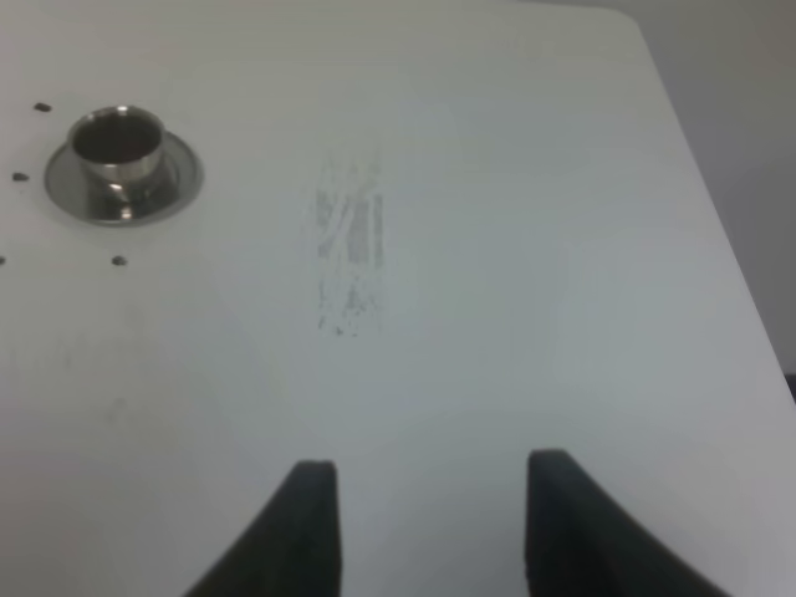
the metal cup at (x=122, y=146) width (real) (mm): 52
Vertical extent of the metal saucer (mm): 16
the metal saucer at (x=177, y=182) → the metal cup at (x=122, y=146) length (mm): 39
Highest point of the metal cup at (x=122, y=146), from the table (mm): 43
